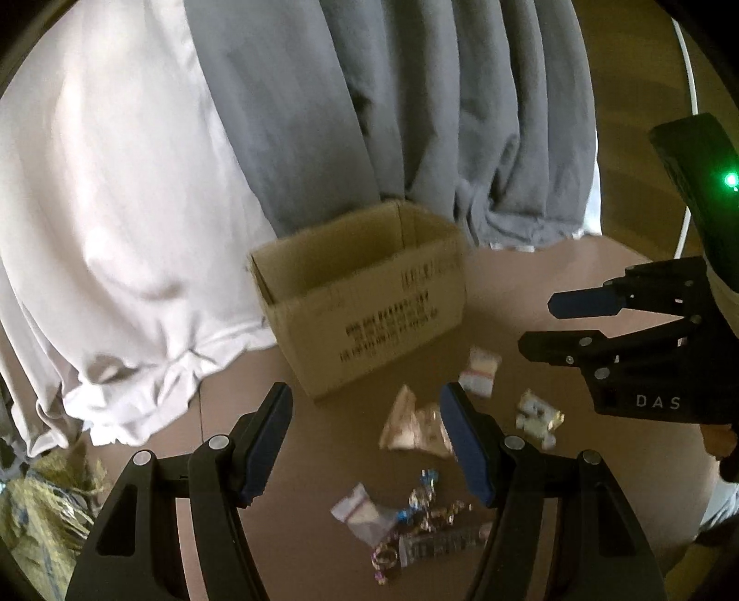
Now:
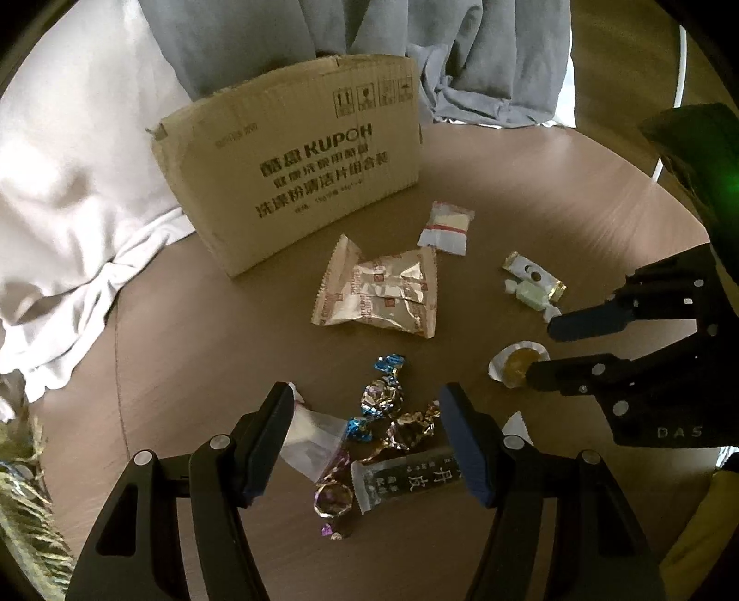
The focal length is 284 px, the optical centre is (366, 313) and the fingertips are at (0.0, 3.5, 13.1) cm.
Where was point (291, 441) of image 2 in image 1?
[358, 521]
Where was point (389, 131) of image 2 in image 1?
[441, 293]
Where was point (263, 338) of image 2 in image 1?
[340, 451]
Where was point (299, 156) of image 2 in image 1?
[373, 319]
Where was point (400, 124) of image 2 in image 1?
[449, 287]
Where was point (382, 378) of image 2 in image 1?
[423, 485]
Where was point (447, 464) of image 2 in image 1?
[458, 540]
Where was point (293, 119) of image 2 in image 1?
[372, 296]
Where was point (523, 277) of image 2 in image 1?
[530, 413]
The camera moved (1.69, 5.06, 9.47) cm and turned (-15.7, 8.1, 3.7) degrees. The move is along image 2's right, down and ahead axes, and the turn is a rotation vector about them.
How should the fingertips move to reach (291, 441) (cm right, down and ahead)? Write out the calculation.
In image 1: (358, 521)
Lens distortion: too large to triangulate
Estimated depth ≈ 15.4 cm
Right of the camera ≈ -4.5 cm
Down from the camera ≈ 7.6 cm
From the fingertips = (right, down, depth) - fingertips = (-4.5, 7.6, 15.4) - (0.0, 3.5, 13.1) = (-4.5, 4.1, 2.3) cm
Is that point where the fingertips would close? no
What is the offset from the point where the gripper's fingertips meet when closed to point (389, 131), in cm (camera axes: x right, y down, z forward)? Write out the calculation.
In image 1: (441, 293)
Lens distortion: too large to triangulate
Estimated depth ≈ 22.2 cm
Right of the camera ≈ 2.2 cm
Down from the camera ≈ -16.8 cm
From the fingertips = (right, down, depth) - fingertips = (2.2, -16.8, 22.2) - (0.0, 3.5, 13.1) = (2.2, -20.3, 9.1) cm
Is that point where the fingertips would close? no
